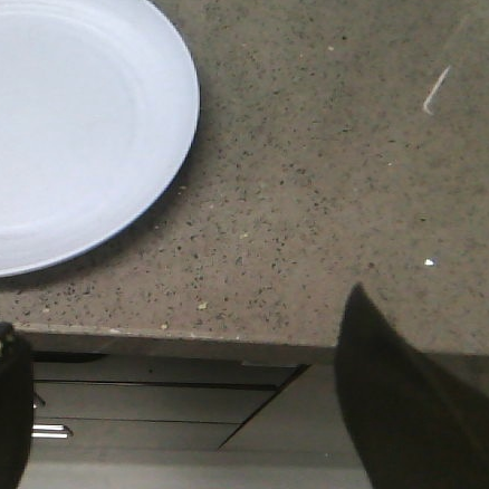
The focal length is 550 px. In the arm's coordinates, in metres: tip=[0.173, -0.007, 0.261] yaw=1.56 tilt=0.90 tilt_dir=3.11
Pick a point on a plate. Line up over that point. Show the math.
Plate: pixel (8, 103)
Where the gripper would land: (177, 457)
Gap right in the picture: about -0.099 m
Gap up in the picture: about 0.199 m
Picture right, in the arm's axes = (cos(yaw), sin(yaw)) = (cos(1.56), sin(1.56)) = (0.011, 1.000)
Picture up, in the arm's axes = (-sin(yaw), cos(yaw)) = (-1.000, 0.011)
Move = gap right * picture right + gap up * picture up = -0.099 * (0.011, 1.000) + 0.199 * (-1.000, 0.011) = (-0.200, -0.097) m
New position = tip + move = (0.173, -0.007) + (-0.200, -0.097) = (-0.027, -0.104) m
Length of the move = sqrt((-0.200)^2 + (-0.097)^2) = 0.222 m
Lined up before the move (within 0.02 m)? 0.222 >= 0.02, so no
